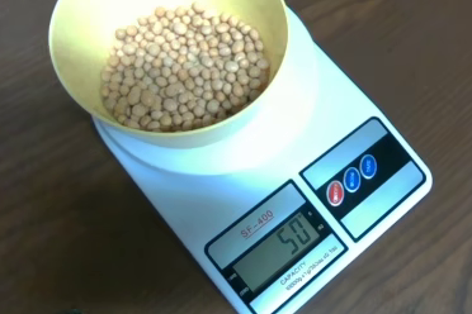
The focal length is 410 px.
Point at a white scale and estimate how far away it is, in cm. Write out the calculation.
Position in the image: (277, 199)
Edges: (176, 234), (355, 86)
Span in the image = √((355 - 176)² + (234 - 86)²) = 232 px
Physical span ≈ 15.1 cm
Depth = focal length × physical span / span in the image = 410 × 15.1 / 232 = 26.7 cm
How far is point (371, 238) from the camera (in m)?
0.26
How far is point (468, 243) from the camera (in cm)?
27.5
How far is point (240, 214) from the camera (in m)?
0.24
